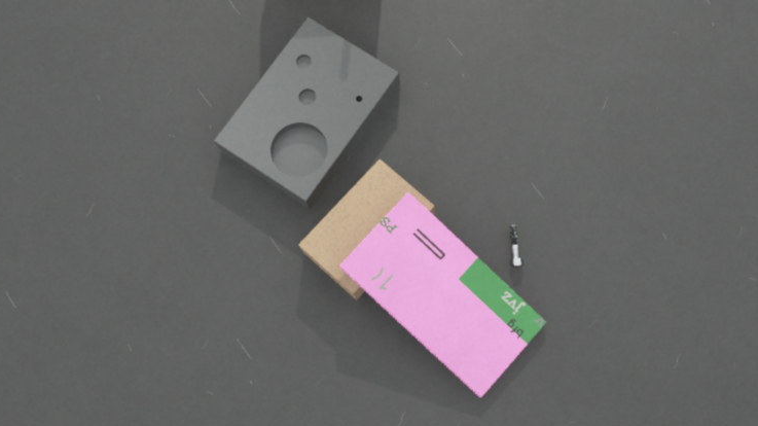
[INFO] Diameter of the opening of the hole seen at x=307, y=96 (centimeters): 1.2
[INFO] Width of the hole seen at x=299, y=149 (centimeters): 3.8
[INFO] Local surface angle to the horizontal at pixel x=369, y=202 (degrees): 0
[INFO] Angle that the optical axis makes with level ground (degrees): 74
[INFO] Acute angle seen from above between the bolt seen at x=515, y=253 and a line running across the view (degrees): 86
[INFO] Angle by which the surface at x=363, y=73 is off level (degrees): 0
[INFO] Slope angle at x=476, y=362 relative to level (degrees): 14
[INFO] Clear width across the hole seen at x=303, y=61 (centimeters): 1.0
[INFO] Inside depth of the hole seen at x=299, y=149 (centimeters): 0.8
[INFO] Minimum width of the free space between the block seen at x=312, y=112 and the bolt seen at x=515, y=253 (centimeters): 11.9
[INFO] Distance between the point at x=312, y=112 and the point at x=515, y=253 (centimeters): 16.6
